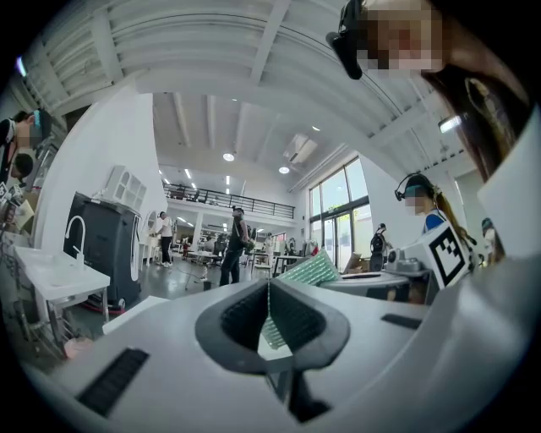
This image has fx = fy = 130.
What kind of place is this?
A large, bright indoor workshop

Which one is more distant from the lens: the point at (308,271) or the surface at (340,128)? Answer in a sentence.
Measured from the camera, the farther of the point at (308,271) and the surface at (340,128) is the surface at (340,128).

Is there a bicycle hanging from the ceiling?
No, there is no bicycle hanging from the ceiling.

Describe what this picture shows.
A fisheye view past dark gripper jaws shows a green textured object and several people in a spacious white room with a sink on the left and tall windows on the right.

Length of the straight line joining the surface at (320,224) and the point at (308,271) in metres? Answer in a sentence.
The estimated distance from the point at (308,271) to the surface at (320,224) is 5.75 metres.

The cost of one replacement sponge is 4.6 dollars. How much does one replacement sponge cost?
One replacement sponge costs 4.6 dollars.

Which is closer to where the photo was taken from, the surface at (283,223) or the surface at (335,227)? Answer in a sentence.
Of the surface at (283,223) and the surface at (335,227), the shallower in depth is the surface at (335,227).

